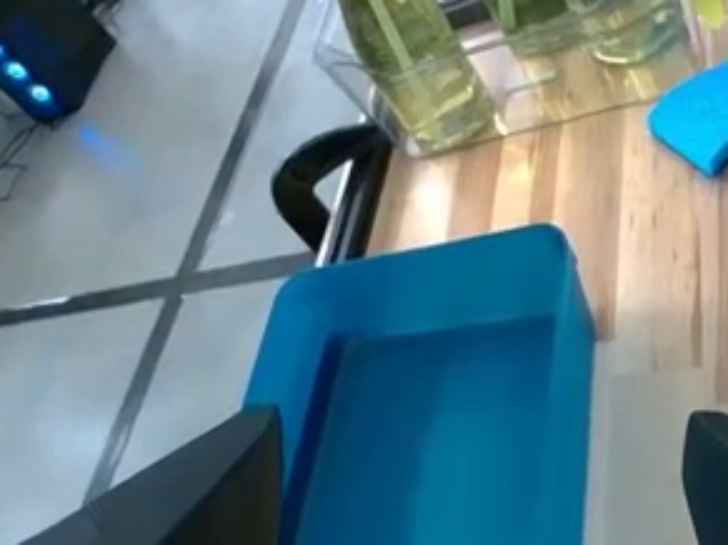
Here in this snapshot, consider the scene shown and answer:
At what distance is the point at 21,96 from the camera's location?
3632 millimetres

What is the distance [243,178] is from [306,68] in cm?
49.2

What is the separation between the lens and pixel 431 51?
0.561 m

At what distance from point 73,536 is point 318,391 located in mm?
458

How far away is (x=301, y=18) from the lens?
120.12 inches

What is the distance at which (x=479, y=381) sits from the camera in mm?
472

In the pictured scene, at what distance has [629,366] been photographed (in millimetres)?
418

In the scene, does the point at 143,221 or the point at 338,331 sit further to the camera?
the point at 143,221

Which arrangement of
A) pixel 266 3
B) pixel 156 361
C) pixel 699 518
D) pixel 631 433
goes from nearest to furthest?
pixel 699 518, pixel 631 433, pixel 156 361, pixel 266 3

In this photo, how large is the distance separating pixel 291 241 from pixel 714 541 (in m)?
2.160

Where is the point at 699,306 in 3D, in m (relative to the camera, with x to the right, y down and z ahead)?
(0.178, 0.018, 0.416)

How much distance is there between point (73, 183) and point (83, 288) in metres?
0.699

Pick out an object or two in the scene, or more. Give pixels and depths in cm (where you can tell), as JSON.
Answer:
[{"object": "tray", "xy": [424, 478], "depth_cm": 45.0}, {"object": "clear holder", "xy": [484, 68]}]

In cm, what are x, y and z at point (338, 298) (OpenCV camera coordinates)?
(-1.5, 1.7, 51.7)

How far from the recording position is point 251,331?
2086 mm

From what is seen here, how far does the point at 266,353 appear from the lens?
489mm

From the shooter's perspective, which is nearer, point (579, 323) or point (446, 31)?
point (579, 323)

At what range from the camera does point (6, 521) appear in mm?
2140
